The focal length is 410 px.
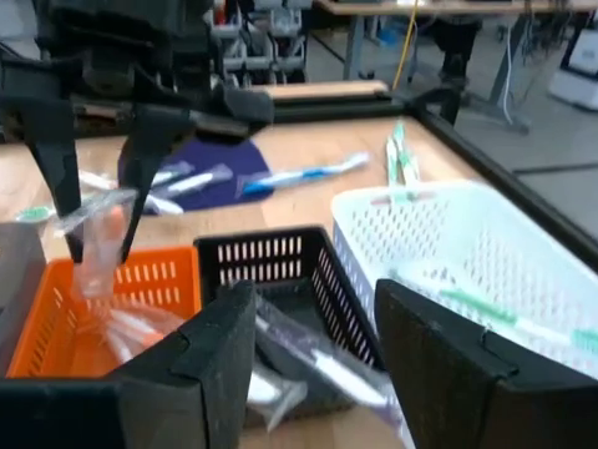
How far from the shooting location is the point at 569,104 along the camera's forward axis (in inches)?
127.73

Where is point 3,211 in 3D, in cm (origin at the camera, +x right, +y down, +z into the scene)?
(-33.6, -1.5, 43.1)

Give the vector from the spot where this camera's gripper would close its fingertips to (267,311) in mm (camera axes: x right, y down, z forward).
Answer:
(-28, 45, 187)

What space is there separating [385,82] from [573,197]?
5.451 feet

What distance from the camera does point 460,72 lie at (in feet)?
9.626

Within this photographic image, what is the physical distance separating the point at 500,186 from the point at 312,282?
30.0cm

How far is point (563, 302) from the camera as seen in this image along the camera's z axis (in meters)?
0.286

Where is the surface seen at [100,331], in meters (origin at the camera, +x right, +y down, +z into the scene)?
(-0.158, 0.085, 0.309)

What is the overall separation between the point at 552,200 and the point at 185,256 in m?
2.299

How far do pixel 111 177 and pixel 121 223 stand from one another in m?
0.346

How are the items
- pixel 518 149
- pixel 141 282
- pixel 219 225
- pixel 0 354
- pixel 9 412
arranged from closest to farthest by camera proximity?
pixel 9 412 → pixel 0 354 → pixel 141 282 → pixel 219 225 → pixel 518 149

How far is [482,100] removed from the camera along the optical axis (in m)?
2.977

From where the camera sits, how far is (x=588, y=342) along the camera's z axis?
0.270 meters

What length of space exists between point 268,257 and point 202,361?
29.2cm

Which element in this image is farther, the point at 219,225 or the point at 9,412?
the point at 219,225

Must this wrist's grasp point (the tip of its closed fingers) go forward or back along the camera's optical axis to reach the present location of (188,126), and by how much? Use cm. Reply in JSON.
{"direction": "forward", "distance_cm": 9.8}

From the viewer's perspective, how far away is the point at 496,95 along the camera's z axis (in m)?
2.895

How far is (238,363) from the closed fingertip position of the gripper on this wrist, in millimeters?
36

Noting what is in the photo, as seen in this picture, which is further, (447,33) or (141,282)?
(447,33)

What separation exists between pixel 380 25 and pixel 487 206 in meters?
3.804

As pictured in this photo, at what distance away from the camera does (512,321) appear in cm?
28.9

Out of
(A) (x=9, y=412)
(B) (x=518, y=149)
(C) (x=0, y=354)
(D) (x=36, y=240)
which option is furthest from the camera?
(B) (x=518, y=149)

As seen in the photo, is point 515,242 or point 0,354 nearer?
point 0,354

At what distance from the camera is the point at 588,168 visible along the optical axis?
2.435 m

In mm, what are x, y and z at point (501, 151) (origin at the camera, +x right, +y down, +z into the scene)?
(1244, -450, 2555)

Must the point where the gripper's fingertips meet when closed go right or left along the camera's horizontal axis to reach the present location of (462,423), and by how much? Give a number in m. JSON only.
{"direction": "right", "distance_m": 0.023}

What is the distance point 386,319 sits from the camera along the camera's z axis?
0.316 ft
